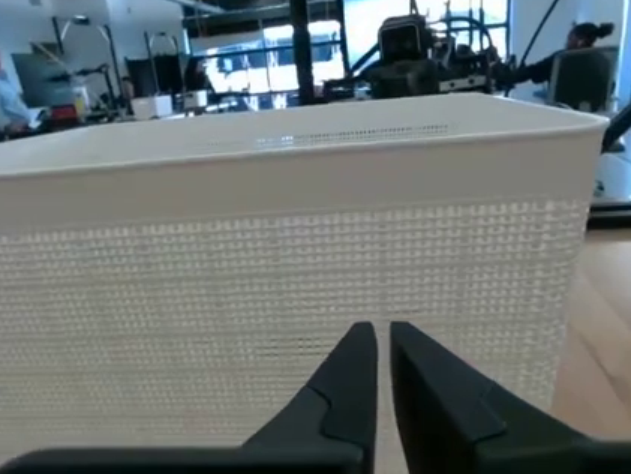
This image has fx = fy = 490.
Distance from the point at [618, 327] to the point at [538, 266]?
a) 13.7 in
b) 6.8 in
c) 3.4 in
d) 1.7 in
a
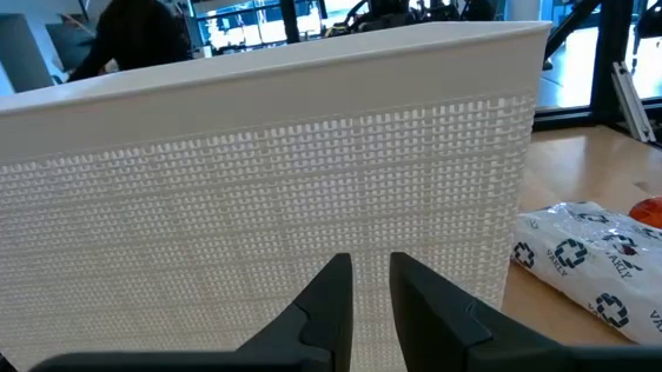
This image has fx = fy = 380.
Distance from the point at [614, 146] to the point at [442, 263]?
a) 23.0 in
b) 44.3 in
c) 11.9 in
a
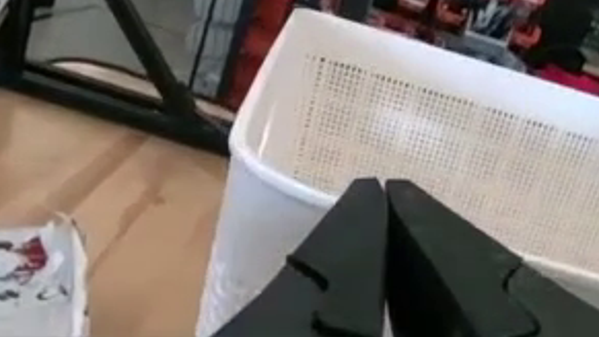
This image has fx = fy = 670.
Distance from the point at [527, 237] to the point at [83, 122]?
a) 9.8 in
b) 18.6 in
b
